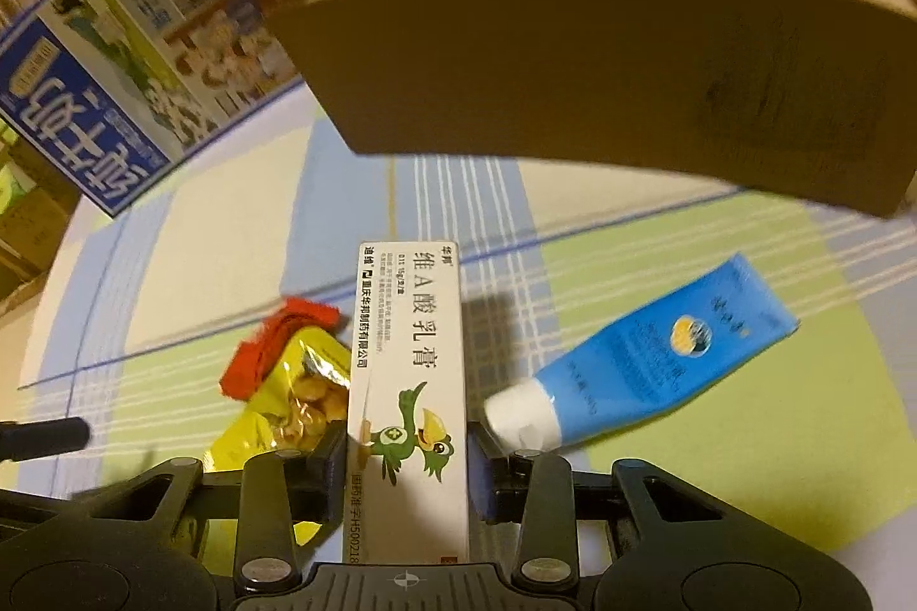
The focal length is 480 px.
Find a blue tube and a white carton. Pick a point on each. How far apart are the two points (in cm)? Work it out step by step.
Blue tube: at (653, 359), depth ≈ 16.8 cm
White carton: at (405, 514), depth ≈ 12.1 cm
Gap in the image plane ≈ 10.3 cm
Depth gap = 16.8 - 12.1 = 4.7 cm
Distance = √(gap in the image plane² + depth gap²) = √(10.3² + 4.7²) = 11.3 cm
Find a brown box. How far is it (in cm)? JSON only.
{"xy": [713, 28], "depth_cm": 13.0}
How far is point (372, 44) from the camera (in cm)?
21.2
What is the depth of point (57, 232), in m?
0.98
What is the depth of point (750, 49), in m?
0.13
